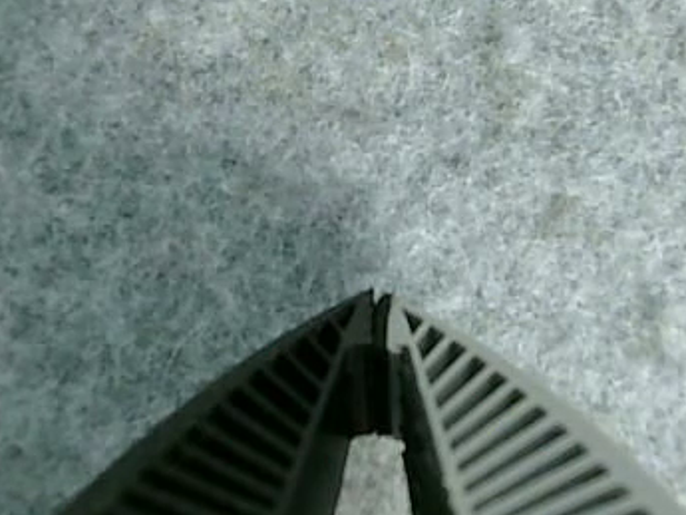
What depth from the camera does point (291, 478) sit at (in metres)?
0.099

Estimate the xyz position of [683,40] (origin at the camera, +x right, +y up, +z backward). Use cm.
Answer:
(5.5, 3.5, -14.2)

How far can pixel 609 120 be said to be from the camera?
143mm

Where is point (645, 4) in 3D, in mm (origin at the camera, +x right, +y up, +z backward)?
(49, 41, -142)

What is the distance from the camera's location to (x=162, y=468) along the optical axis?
0.317ft

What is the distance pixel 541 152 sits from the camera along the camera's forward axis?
0.474 ft

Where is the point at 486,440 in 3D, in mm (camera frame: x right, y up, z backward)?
(16, -20, -99)

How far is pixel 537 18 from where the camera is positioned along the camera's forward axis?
0.143 metres

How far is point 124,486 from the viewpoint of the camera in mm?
93

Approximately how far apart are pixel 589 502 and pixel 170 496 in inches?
1.63

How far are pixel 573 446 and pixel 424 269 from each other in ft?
0.181

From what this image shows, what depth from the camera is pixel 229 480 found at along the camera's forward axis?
0.319 feet

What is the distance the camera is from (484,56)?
0.144 metres

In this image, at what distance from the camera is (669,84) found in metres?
0.142
